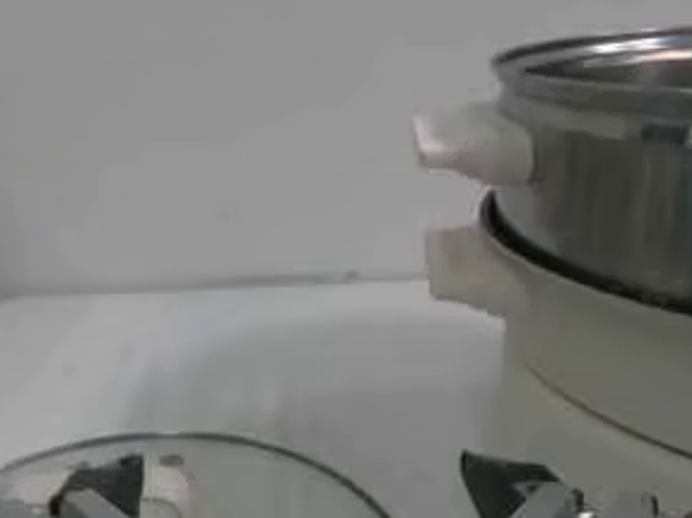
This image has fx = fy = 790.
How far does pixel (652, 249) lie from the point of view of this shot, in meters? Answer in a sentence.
Pixel (652, 249) lies at roughly 0.282 meters from the camera.
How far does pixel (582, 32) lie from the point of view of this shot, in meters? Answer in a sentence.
Pixel (582, 32) lies at roughly 0.669 meters from the camera.
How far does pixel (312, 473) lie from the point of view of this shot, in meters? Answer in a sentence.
Pixel (312, 473) lies at roughly 0.436 meters from the camera.
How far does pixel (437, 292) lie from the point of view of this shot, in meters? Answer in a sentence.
Pixel (437, 292) lies at roughly 0.373 meters from the camera.
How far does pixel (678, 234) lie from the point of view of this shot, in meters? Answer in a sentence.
Pixel (678, 234) lies at roughly 0.273 meters from the camera.
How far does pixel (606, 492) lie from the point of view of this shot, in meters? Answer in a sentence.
Pixel (606, 492) lies at roughly 0.325 meters from the camera.
